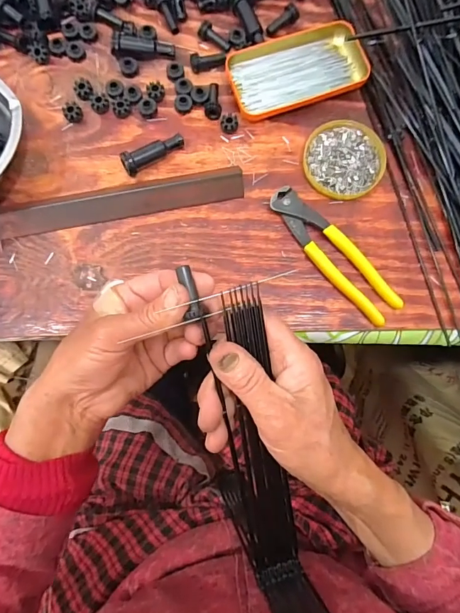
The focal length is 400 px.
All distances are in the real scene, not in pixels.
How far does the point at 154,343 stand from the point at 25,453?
0.371 feet

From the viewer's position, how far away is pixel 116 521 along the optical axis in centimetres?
46.2

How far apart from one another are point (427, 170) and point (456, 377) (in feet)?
2.155

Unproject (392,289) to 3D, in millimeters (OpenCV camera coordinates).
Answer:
(158, -16, 394)

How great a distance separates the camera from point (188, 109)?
432mm

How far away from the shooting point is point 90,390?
10.66 inches

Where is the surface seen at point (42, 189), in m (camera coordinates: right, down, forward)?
(-0.193, -0.121, 0.417)

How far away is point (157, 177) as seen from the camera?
0.425 m

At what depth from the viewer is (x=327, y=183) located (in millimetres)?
422

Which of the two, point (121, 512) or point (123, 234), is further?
point (121, 512)

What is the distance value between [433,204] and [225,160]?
223 millimetres

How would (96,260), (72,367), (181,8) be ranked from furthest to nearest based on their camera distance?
(181,8)
(96,260)
(72,367)

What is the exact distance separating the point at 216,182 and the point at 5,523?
0.335 m

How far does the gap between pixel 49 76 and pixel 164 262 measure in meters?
0.249

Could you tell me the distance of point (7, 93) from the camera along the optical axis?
0.380 m

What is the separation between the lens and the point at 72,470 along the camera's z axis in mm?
285

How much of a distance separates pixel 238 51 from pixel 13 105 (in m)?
0.238

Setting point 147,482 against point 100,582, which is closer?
point 100,582

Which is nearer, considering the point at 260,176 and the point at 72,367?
the point at 72,367

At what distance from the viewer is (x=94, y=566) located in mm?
429

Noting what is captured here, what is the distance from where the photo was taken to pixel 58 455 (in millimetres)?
283

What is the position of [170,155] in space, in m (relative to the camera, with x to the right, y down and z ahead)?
(-0.063, -0.160, 0.425)

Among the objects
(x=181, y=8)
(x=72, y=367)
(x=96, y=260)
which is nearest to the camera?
(x=72, y=367)
